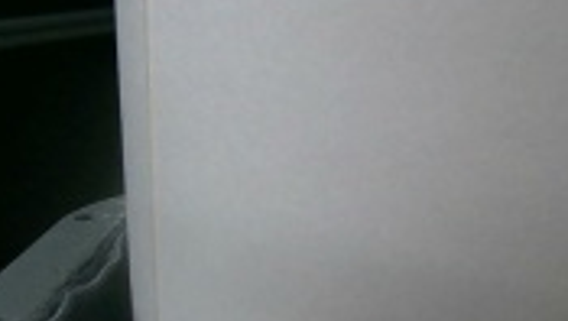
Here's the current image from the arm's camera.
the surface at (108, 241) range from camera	8.4 centimeters.
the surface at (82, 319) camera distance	7.4 centimeters.
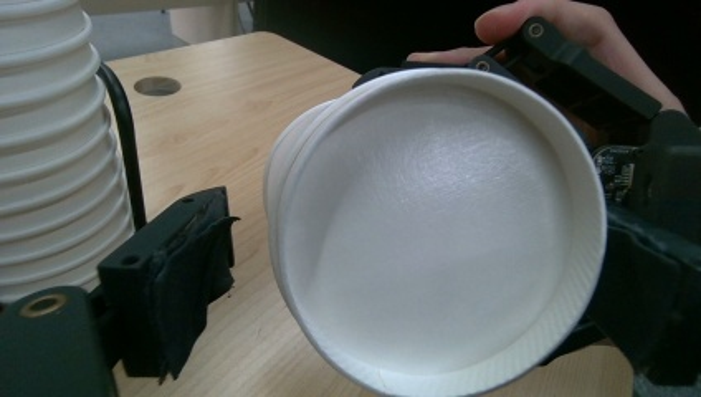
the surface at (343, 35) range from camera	127.0 centimeters.
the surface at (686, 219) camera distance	9.5 centimeters.
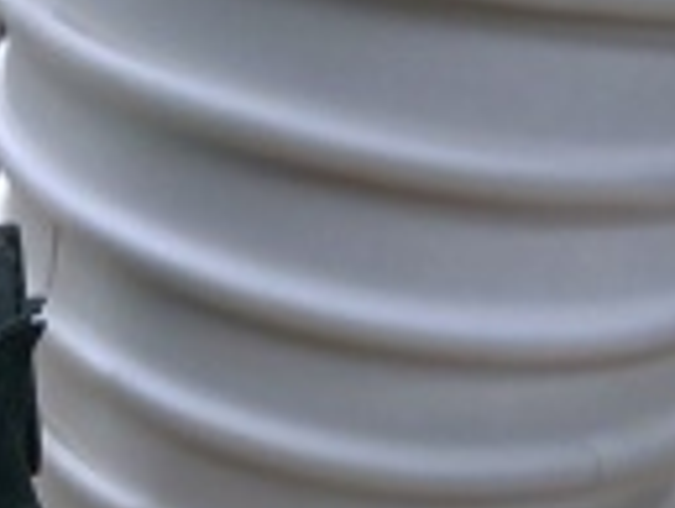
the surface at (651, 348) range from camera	9.7 centimeters.
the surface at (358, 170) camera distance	8.4 centimeters.
